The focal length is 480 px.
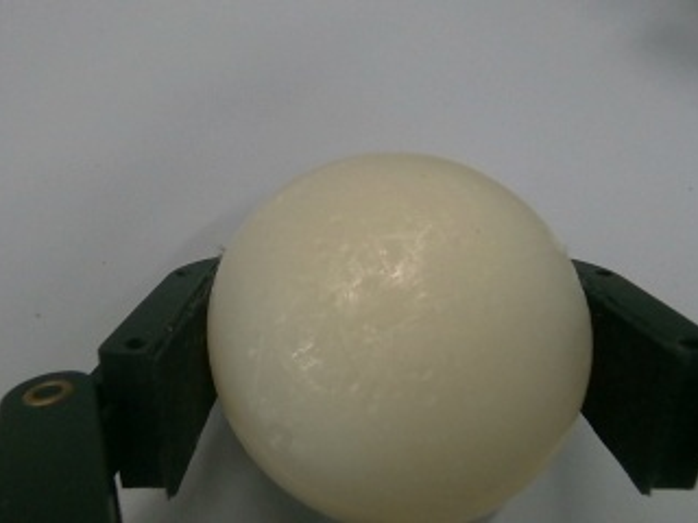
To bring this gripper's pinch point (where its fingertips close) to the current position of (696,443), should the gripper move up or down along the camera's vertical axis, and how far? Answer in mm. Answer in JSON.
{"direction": "down", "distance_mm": 19}

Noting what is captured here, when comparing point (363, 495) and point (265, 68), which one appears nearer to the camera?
point (363, 495)

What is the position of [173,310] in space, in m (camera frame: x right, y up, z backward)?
(-0.028, -0.008, -0.074)

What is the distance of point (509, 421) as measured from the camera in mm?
66

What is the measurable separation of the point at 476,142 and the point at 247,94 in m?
0.068

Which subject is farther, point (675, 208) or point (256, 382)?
point (675, 208)

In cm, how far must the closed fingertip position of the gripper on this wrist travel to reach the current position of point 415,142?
4.8

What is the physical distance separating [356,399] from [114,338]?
3.6 centimetres

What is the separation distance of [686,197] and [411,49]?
9.1 cm

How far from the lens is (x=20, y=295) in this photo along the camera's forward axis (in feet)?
0.359

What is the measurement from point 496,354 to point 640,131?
0.373 feet

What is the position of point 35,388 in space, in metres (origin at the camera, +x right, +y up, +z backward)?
(-0.044, -0.018, -0.064)

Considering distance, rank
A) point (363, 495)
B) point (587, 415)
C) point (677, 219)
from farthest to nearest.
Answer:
1. point (677, 219)
2. point (587, 415)
3. point (363, 495)

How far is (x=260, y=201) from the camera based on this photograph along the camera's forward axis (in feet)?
0.408

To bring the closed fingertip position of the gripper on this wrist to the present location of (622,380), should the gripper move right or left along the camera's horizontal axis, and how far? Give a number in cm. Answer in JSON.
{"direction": "right", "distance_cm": 3.8}

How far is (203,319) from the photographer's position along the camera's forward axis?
80 millimetres

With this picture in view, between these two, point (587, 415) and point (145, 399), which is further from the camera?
point (587, 415)

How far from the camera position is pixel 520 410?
0.218 feet

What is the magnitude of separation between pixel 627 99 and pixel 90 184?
16.0cm

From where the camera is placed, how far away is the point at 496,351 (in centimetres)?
6.7

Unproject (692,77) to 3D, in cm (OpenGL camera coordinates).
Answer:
(11.0, 5.9, -15.4)

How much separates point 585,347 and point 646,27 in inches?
5.59

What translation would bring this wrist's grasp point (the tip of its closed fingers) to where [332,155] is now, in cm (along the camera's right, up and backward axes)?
(-1.1, 3.7, -1.8)

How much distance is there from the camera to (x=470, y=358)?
6.6 centimetres

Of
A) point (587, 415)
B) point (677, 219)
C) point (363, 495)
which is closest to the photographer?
point (363, 495)

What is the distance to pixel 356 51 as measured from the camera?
0.487 feet

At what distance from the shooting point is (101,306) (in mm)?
110
